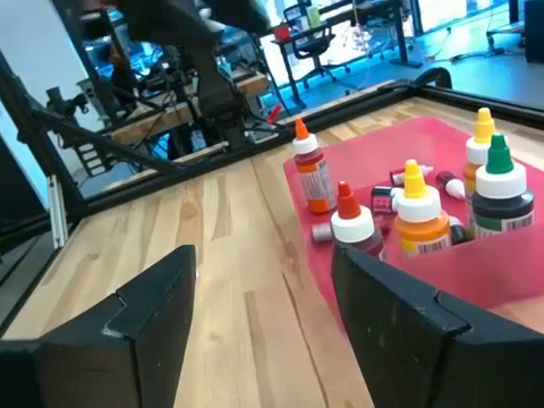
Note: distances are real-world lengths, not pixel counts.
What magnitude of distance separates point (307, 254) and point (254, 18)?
0.764 feet

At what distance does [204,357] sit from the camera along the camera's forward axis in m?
0.314

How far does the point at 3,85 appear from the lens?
2.037 feet

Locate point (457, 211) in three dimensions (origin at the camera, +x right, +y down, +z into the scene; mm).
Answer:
(186, 8, 392)

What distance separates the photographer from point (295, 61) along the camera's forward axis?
379.4 centimetres

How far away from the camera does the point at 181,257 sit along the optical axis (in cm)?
9.3

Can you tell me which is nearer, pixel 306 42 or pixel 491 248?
pixel 491 248

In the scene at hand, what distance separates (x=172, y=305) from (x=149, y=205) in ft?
2.135

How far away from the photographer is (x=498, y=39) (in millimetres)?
3525

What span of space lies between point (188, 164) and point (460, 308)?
2.344 ft

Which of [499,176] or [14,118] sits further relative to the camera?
[14,118]

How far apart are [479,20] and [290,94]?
2183 mm

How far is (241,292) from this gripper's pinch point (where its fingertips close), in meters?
0.280

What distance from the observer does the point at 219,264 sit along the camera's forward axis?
1.427ft

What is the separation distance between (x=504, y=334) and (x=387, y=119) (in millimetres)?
676

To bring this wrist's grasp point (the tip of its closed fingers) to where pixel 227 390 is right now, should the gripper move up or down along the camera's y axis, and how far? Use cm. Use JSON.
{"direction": "down", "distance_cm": 12.4}

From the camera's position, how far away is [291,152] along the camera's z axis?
2.284 ft

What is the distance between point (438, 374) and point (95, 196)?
0.807 m

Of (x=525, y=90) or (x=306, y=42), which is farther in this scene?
(x=306, y=42)

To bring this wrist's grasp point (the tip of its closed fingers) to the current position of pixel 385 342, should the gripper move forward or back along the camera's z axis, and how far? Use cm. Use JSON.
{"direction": "back", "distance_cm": 2.5}

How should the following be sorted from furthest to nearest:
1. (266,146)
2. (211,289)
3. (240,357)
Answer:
(266,146) > (211,289) > (240,357)

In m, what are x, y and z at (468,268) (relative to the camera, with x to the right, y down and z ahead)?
(0.130, 0.043, 0.257)

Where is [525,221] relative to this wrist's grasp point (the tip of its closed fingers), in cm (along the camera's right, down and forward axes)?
(16.2, -0.7, 14.3)

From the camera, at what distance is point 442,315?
0.232 ft

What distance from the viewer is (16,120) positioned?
2.125 feet

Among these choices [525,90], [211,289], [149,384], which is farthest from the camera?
[525,90]

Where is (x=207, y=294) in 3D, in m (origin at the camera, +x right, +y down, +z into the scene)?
(-0.069, 0.097, 0.392)
